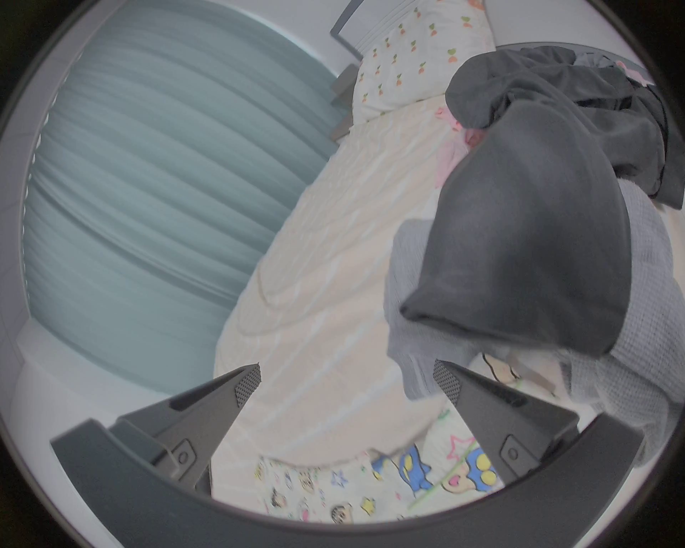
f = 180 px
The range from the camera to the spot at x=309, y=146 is 41.7 inches.
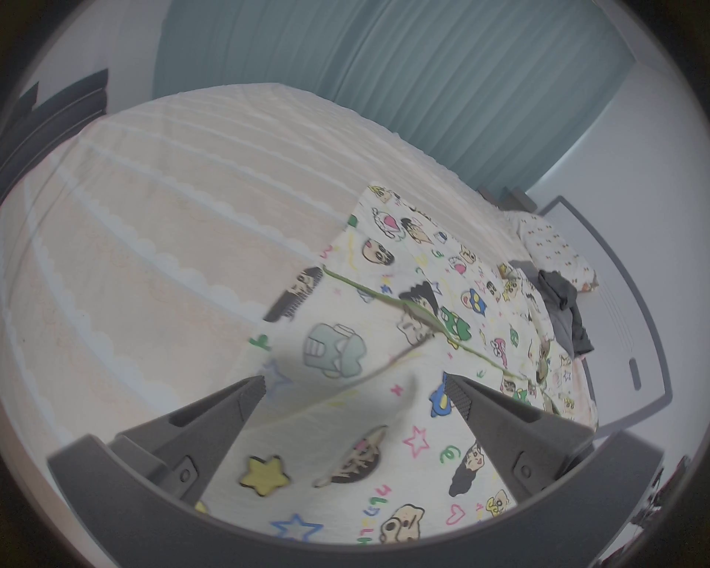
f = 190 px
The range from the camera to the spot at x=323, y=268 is 6.8 inches.
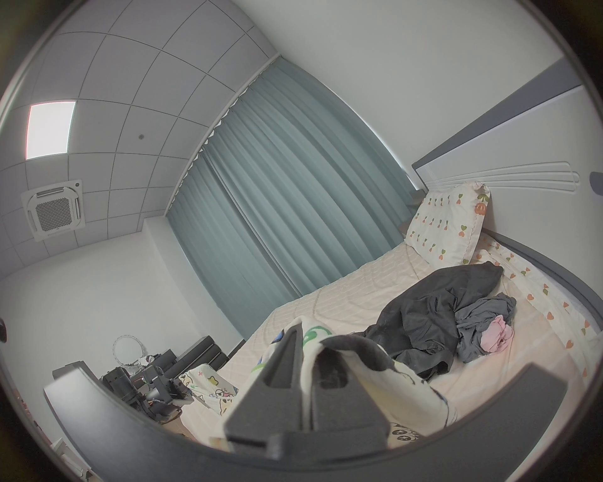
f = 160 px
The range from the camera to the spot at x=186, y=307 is 89.2 inches.
